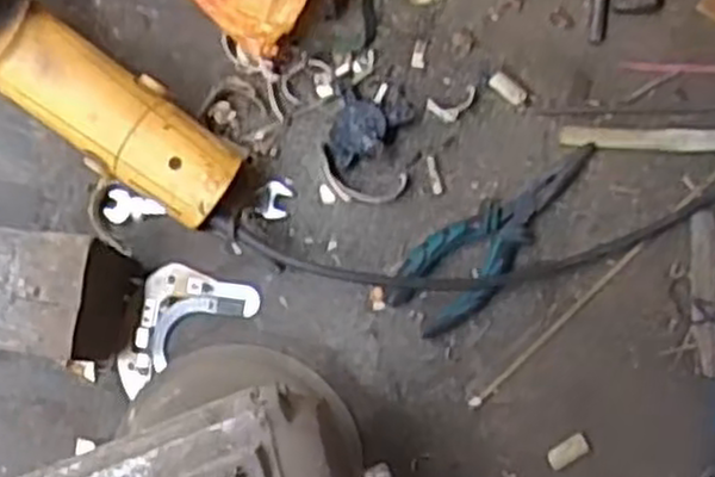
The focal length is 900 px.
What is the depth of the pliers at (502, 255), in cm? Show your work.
Edge pixels: (404, 304), (581, 149)
Actual size across the view ~ 15.5 cm
Apparent size = sqrt((581 - 404)**2 + (304 - 149)**2) = 235 px
Distance = focal length * actual size / apparent size = 900 * 15.5 / 235 = 59.4 cm
